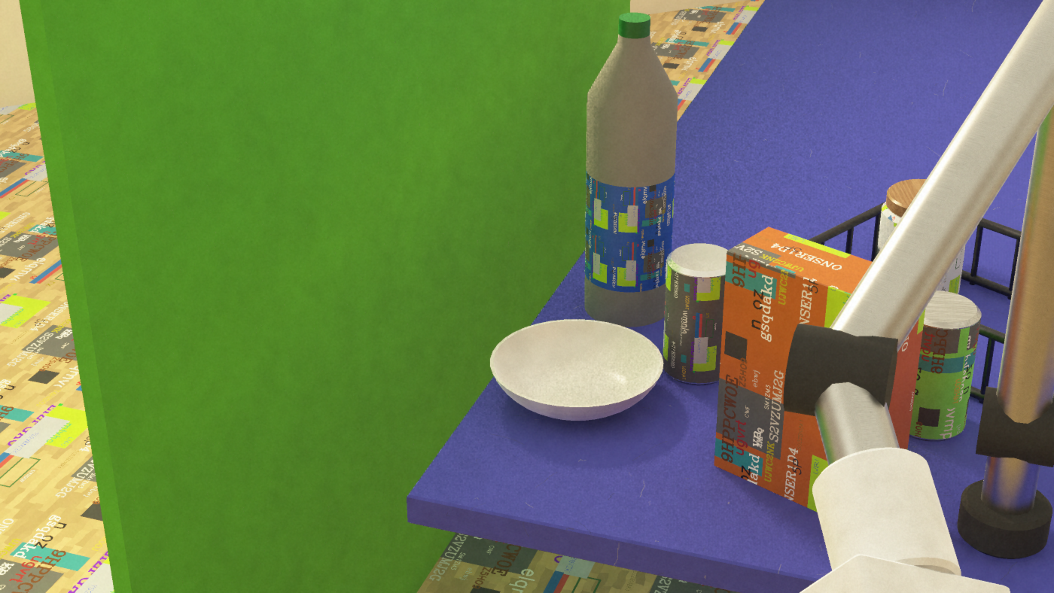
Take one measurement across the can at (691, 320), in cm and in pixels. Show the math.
Actual size ~ 13.3 cm
Edges: (688, 383), (697, 243)
Size in the image = sqrt((697 - 688)**2 + (383 - 243)**2) = 140 px
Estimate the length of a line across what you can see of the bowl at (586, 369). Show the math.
Actual size ~ 15.8 cm
Edges: (491, 369), (662, 369)
Size in the image = 662 - 491 = 171 px
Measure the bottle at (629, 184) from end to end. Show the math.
Actual size ~ 31.7 cm
Edges: (625, 327), (635, 13)
Size in the image = sqrt((635 - 625)**2 + (327 - 13)**2) = 314 px
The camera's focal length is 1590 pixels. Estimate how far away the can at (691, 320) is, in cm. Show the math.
Distance from the camera = focal length * actual size / size in the image = 1590 * 13.3 / 140 = 151.1 cm
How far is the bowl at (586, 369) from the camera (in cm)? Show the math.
Distance from the camera = focal length * actual size / size in the image = 1590 * 15.8 / 171 = 146.9 cm
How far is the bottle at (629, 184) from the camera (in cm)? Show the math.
Distance from the camera = focal length * actual size / size in the image = 1590 * 31.7 / 314 = 160.5 cm
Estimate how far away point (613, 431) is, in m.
1.44
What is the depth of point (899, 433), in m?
1.29
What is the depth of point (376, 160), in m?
1.91
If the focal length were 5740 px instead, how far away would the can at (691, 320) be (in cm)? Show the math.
Distance from the camera = focal length * actual size / size in the image = 5740 * 13.3 / 140 = 545.3 cm
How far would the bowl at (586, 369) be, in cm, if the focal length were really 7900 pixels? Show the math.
Distance from the camera = focal length * actual size / size in the image = 7900 * 15.8 / 171 = 729.9 cm
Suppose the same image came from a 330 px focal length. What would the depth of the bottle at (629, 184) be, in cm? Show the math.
Distance from the camera = focal length * actual size / size in the image = 330 * 31.7 / 314 = 33.3 cm
